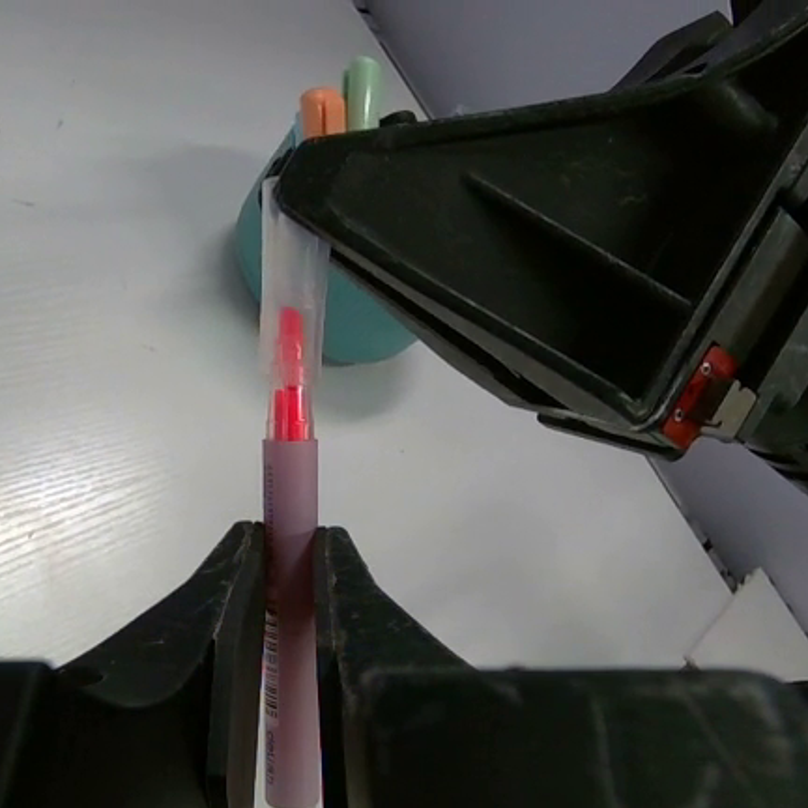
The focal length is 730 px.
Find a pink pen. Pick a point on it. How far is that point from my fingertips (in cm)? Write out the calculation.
Where the fingertips would meet: pixel (290, 539), depth ≈ 14.9 cm
Pink pen: pixel (296, 253), depth ≈ 13.9 cm
Ahead = object depth - fingertip depth = 13.9 - 14.9 = -1.0 cm
Right of the fingertips ≈ 0.1 cm
Down from the fingertips ≈ -5.5 cm
Straight-line distance = √(ahead² + right² + down²) = √((-1.0)² + 0.1² + (-5.5)²) = 5.6 cm
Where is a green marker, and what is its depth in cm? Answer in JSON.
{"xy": [361, 79], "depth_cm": 38.1}
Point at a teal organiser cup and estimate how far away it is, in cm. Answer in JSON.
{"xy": [361, 331], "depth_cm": 43.7}
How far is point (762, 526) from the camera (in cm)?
67.4
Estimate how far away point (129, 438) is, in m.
0.376
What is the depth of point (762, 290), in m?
0.139
